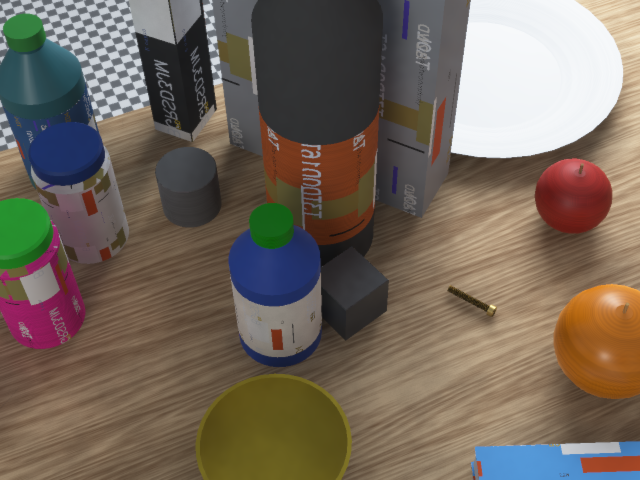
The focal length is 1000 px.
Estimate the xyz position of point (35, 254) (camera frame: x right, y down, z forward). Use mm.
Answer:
(-198, 10, 694)

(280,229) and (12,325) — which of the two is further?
(12,325)

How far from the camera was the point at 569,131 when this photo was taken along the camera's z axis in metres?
0.89

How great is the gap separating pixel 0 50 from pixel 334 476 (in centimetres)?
157.1

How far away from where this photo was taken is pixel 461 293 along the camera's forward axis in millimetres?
799

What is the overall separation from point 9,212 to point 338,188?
0.24m

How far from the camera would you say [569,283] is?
0.81m

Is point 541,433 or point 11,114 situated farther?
point 11,114

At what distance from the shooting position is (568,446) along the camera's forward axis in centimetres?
69.6

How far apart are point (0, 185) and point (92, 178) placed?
16.9 cm

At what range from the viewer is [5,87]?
78.6 centimetres

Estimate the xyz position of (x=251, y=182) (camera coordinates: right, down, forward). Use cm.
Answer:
(-6.1, -5.1, 88.3)

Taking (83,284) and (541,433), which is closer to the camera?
(541,433)

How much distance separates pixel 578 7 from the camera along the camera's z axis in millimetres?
989

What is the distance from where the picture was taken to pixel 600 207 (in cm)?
80.5

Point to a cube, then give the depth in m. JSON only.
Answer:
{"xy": [352, 293], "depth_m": 0.755}

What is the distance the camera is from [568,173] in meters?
0.81

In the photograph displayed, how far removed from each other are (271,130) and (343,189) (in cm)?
7.3

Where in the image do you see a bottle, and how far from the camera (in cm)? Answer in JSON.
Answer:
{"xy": [276, 288], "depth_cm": 68.8}
